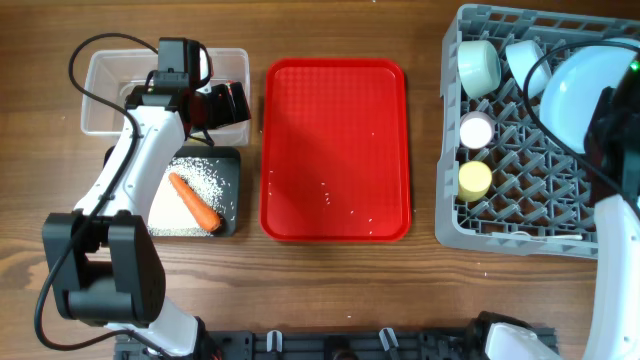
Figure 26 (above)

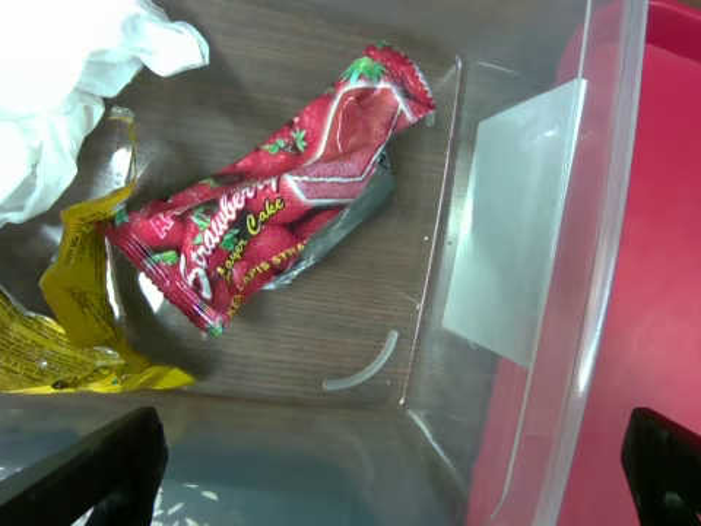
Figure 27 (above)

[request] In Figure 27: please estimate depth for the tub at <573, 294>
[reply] 11.4 cm
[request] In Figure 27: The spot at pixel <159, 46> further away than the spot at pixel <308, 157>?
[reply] no
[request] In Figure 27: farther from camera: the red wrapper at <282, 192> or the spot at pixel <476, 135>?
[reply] the spot at pixel <476, 135>
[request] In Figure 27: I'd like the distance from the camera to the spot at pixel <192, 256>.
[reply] 16.3 cm
